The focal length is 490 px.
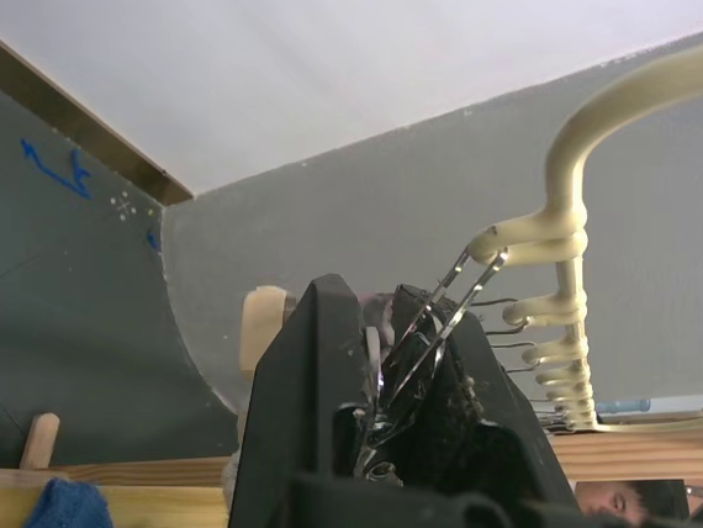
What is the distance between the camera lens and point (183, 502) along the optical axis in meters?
0.297

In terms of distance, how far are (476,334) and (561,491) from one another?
24 mm

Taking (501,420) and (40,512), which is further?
(40,512)

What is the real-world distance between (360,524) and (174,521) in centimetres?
29.3

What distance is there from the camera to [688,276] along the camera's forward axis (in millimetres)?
695

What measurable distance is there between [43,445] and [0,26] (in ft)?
2.244

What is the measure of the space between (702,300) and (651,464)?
0.351 meters

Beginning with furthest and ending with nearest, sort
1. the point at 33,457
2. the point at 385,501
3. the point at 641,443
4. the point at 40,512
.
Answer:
the point at 33,457 → the point at 641,443 → the point at 40,512 → the point at 385,501

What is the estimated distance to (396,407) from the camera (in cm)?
7.5

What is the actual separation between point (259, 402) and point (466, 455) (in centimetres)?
2.9

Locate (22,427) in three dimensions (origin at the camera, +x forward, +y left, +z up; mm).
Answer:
(771, 547, -272)

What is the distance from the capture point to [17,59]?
0.811 metres

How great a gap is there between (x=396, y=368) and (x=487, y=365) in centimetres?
1.4

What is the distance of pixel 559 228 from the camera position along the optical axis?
9.1cm

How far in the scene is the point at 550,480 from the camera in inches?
2.38

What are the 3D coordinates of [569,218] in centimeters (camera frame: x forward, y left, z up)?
(9.1, -4.0, 0.8)

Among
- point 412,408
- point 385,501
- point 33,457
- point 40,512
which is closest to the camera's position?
point 385,501

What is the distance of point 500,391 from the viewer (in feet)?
0.223

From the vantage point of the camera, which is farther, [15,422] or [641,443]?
[15,422]

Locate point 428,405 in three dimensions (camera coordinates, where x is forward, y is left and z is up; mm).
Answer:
(73, -12, -21)

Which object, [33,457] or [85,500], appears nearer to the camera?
[85,500]

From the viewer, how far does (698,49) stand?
82mm

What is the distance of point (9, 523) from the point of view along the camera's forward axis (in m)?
0.224
